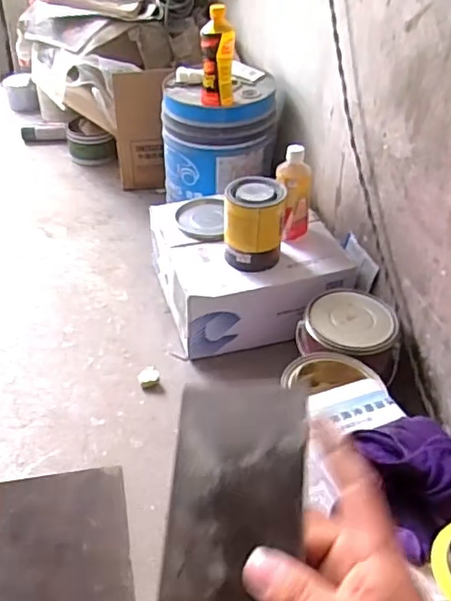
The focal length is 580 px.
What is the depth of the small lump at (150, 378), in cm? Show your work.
Opposite edges: (148, 366), (148, 389)
Physical size ≈ 4.3 cm
Size in the image = 389 − 366 = 23 px
Depth = focal length × physical size ÷ size in the image = 580 × 4.3 ÷ 23 = 108.4 cm
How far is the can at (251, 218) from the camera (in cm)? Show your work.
Opposite edges: (255, 176), (255, 272)
Physical size ≈ 17.6 cm
Size in the image = 272 − 176 = 96 px
Depth = focal length × physical size ÷ size in the image = 580 × 17.6 ÷ 96 = 106.3 cm
